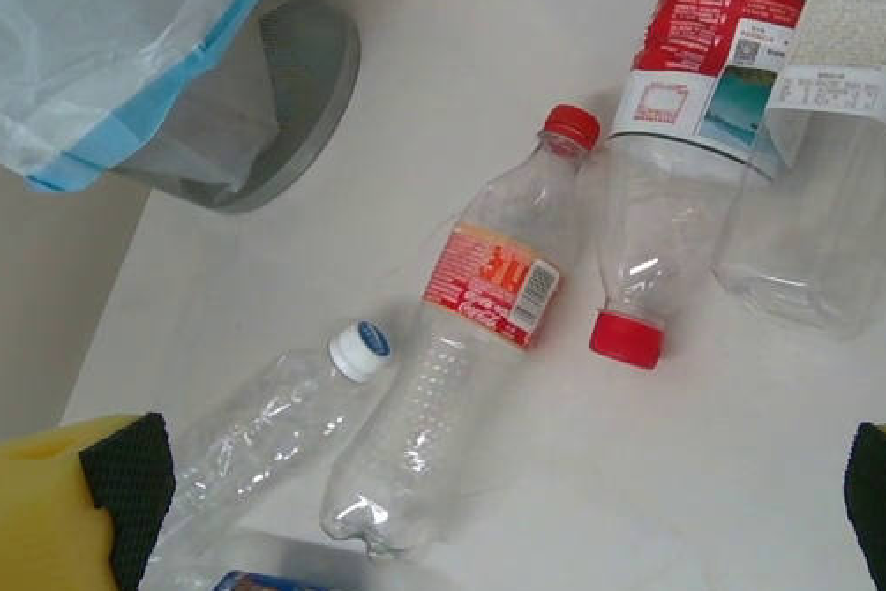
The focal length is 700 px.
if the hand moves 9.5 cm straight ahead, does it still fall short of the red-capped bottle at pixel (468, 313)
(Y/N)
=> Y
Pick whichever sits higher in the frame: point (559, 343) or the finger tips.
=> point (559, 343)
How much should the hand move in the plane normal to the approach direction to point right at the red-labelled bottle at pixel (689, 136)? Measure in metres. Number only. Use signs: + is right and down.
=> [0.081, 0.039]
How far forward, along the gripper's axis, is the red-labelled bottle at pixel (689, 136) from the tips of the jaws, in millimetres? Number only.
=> 222
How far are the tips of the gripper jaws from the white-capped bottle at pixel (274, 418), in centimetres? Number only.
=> 34.2
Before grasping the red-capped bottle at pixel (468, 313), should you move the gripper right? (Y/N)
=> N
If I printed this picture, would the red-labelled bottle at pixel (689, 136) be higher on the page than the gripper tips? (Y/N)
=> Y
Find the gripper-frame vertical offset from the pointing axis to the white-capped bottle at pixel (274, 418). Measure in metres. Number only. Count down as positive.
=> 0.216
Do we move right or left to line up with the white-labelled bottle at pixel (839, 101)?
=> right
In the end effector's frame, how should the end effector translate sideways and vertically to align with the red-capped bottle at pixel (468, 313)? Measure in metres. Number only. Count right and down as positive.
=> [-0.018, 0.120]
